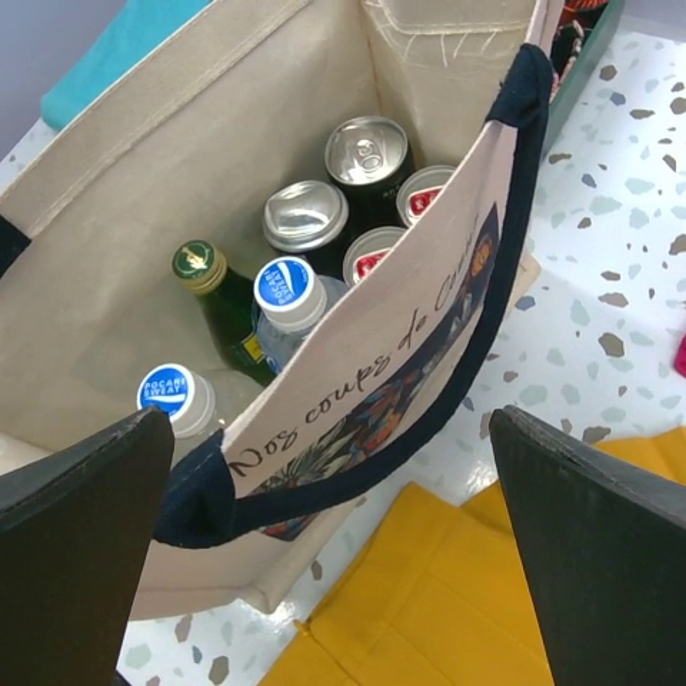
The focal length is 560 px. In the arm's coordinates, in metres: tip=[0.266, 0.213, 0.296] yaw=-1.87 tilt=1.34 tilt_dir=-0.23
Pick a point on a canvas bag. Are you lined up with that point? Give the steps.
Canvas bag: at (23, 349)
Going straight down, the gripper lands at: (427, 537)
Offset right in the image ≈ -0.179 m
Offset up in the image ≈ 0.074 m
Image right, in the arm's axes = (cos(yaw), sin(yaw)) = (cos(-1.87), sin(-1.87)) = (-0.295, -0.956)
Image up, in the arm's axes = (-sin(yaw), cos(yaw)) = (0.956, -0.295)
Move = offset right × image right + offset up × image up = -0.179 × (-0.295, -0.956) + 0.074 × (0.956, -0.295) = (0.124, 0.149) m
New position = tip + move = (0.266, 0.213) + (0.124, 0.149) = (0.390, 0.362) m
Distance to move = √(0.124² + 0.149²) = 0.194 m
Lined up (within 0.02 m)? 0.194 ≥ 0.02, so no
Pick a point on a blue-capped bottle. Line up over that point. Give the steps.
Blue-capped bottle: at (200, 406)
Going straight down, the gripper lands at: (427, 537)
Offset right in the image ≈ -0.082 m
Offset up in the image ≈ 0.039 m
Image right, in the arm's axes = (cos(yaw), sin(yaw)) = (cos(-1.87), sin(-1.87)) = (-0.295, -0.956)
Image up, in the arm's axes = (-sin(yaw), cos(yaw)) = (0.956, -0.295)
Move = offset right × image right + offset up × image up = -0.082 × (-0.295, -0.956) + 0.039 × (0.956, -0.295) = (0.061, 0.067) m
New position = tip + move = (0.266, 0.213) + (0.061, 0.067) = (0.327, 0.280) m
Distance to move = √(0.061² + 0.067²) = 0.091 m
Lined up before the move (within 0.02 m)? 0.091 ≥ 0.02, so no
